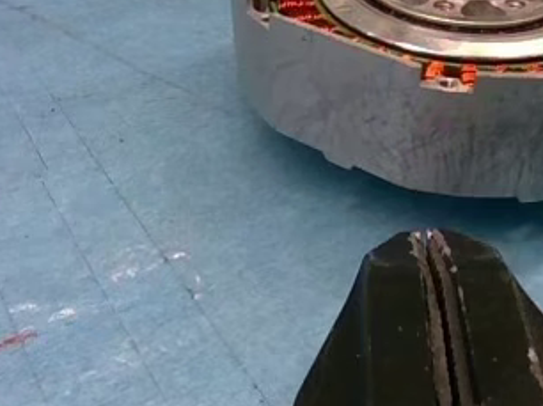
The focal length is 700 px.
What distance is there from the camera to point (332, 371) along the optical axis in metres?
0.075

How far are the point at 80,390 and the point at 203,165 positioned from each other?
50mm

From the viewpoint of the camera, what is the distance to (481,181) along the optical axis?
11.0 cm

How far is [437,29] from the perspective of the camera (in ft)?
0.397

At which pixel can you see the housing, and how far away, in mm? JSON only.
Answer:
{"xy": [465, 85], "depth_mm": 100}

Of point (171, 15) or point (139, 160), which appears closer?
point (139, 160)

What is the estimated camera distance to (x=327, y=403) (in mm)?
71

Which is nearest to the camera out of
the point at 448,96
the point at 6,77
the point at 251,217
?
the point at 448,96

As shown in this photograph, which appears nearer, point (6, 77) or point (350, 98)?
point (350, 98)

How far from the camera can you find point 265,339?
0.354 feet

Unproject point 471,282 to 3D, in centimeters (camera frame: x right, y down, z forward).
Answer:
(2.3, 0.9, 7.9)

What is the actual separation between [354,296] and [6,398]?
53 millimetres

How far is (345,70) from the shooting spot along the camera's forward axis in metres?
0.108

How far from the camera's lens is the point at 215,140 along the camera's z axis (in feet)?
0.470

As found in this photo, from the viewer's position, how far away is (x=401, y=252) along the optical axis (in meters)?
0.089

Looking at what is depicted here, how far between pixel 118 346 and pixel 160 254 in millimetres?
18

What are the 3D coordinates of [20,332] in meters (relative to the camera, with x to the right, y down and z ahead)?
(-0.037, 0.019, 0.112)

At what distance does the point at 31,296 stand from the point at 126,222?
2.0 cm
